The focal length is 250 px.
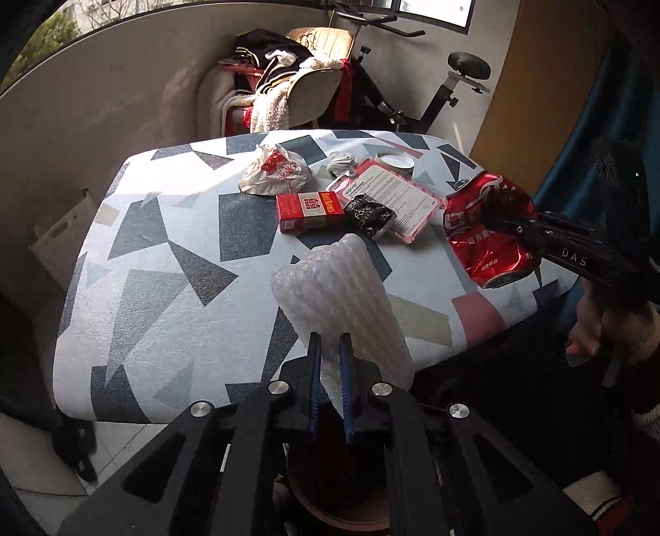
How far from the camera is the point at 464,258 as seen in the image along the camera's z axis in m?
0.219

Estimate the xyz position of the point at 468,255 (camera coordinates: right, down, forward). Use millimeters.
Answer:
(133, -17, 214)

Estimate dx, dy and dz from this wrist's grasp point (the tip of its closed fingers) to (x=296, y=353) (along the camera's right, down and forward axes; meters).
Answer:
(-0.031, 0.044, 0.112)

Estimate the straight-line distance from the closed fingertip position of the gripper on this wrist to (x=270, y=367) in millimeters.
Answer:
126

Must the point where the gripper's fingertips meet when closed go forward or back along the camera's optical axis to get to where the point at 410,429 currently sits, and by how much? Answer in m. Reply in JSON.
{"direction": "back", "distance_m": 0.072}

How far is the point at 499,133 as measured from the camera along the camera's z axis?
0.596m

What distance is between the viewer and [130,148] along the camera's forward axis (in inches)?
30.41

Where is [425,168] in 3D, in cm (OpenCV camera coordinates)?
(22.0, -24.0, 51.2)

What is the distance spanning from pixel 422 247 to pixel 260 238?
0.745ft

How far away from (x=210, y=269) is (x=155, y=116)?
1.066 metres

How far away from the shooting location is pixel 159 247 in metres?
0.299

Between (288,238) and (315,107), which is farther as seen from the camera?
(315,107)

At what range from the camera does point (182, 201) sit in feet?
1.186

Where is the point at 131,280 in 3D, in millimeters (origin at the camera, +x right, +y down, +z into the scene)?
(-259, 9, 261)

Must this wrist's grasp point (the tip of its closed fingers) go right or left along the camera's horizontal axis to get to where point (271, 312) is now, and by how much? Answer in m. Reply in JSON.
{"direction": "left", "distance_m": 0.061}

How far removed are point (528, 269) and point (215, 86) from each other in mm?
1244

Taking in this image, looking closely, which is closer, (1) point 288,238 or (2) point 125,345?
(2) point 125,345

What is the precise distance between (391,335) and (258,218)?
27.0 cm

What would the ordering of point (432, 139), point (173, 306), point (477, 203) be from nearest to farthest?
1. point (477, 203)
2. point (173, 306)
3. point (432, 139)

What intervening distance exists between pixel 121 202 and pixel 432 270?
1.797 feet

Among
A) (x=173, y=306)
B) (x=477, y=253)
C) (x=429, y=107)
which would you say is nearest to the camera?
(x=477, y=253)

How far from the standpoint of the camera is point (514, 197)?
6.51 inches

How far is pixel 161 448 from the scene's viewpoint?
4.8 centimetres

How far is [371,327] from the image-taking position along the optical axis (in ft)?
0.475

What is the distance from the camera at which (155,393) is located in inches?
7.53

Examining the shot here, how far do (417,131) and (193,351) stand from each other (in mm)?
1285

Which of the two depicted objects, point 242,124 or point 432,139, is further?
point 242,124
